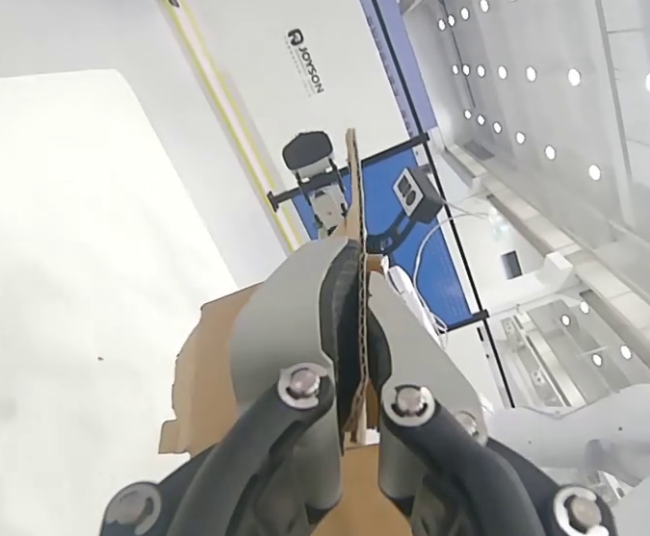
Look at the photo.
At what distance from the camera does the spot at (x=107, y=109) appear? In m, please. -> Approx. 0.612 metres.
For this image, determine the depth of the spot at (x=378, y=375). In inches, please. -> Approx. 4.2 inches.
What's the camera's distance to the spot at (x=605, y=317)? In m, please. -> Approx. 5.884 metres.
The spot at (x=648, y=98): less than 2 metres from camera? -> No.
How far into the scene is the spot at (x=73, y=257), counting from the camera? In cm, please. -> Approx. 46.2 centimetres.
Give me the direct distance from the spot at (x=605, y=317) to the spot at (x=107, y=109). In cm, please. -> Approx. 670.6 centimetres.
